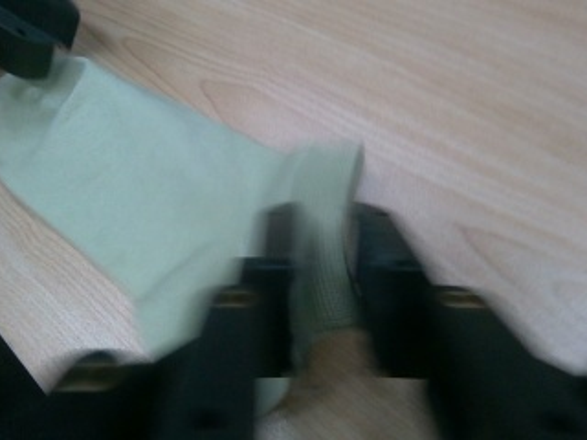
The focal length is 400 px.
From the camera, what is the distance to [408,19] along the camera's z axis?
18.5 centimetres

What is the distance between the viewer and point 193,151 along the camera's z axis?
15.7 centimetres

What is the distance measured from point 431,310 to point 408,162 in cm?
9.1

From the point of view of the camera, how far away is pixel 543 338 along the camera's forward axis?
118 mm

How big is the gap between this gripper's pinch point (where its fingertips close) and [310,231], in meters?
0.004

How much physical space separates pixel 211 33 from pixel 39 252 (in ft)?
0.419

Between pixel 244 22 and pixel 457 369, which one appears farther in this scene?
pixel 244 22

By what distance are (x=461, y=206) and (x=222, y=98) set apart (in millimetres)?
109

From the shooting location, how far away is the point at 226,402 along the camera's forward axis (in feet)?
0.161

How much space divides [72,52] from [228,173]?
0.413ft

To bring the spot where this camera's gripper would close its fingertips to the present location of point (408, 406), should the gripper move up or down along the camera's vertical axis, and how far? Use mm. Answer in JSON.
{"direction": "down", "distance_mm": 46}

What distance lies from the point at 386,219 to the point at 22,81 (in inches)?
7.16

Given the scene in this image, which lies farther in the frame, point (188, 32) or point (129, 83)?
point (188, 32)

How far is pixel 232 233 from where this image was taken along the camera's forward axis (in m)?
0.131

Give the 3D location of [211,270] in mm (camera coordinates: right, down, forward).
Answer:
(-26, 16, 125)

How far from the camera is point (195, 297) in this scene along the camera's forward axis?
4.70 inches

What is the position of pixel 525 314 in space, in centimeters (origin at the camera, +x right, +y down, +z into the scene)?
(7.0, 2.9, 12.1)

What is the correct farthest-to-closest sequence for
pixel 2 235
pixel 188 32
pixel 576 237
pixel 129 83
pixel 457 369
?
pixel 188 32, pixel 129 83, pixel 2 235, pixel 576 237, pixel 457 369

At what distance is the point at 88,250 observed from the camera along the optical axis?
148mm

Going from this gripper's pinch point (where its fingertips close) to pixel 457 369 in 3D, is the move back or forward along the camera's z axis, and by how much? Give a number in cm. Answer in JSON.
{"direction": "back", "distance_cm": 5.5}

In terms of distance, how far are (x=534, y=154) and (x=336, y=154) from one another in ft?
0.239

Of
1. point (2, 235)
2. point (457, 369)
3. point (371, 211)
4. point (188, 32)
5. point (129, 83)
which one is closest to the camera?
point (457, 369)

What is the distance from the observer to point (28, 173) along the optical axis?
0.166m

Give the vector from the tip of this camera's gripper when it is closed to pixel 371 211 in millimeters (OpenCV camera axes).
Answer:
(13, -8, -13)

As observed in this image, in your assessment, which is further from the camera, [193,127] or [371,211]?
[193,127]

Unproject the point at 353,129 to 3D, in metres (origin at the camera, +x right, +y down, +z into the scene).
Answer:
(0.024, -0.036, 0.160)

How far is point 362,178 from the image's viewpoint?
14.7 centimetres
